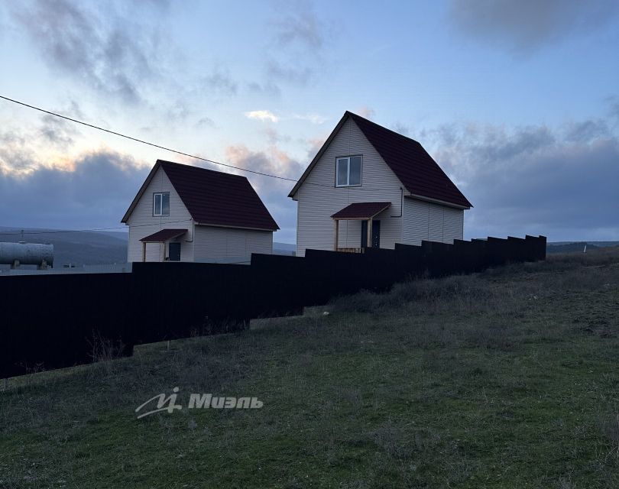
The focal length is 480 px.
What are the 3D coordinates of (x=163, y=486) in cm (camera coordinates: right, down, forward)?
(-129, 213, 423)

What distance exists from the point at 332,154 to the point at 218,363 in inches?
702

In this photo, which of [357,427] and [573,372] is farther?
[573,372]

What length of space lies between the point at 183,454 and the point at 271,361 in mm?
4155

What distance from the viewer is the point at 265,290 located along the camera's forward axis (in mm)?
13258

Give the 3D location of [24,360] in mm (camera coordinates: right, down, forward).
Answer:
(-4744, 1924, 7977)

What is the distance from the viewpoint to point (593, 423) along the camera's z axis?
488 cm

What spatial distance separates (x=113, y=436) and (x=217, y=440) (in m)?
1.30

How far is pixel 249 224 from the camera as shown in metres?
31.8

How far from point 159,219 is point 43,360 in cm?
2284

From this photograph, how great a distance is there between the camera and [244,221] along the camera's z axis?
3153 centimetres

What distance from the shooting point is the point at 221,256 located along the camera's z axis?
98.6ft

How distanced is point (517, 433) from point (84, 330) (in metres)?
7.42

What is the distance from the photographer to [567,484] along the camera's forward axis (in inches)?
146

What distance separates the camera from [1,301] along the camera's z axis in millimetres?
7668

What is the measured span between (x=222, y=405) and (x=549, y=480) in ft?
13.2

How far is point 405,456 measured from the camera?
442 cm

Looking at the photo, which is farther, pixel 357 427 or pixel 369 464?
pixel 357 427

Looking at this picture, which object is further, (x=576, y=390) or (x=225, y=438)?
(x=576, y=390)

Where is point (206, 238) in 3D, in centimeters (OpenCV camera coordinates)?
(-624, -39, 2912)

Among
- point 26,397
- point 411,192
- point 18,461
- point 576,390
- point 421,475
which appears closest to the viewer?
point 421,475

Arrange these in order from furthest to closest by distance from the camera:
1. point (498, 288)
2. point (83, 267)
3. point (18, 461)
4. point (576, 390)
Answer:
point (83, 267)
point (498, 288)
point (576, 390)
point (18, 461)

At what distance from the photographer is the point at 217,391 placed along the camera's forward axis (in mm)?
6988
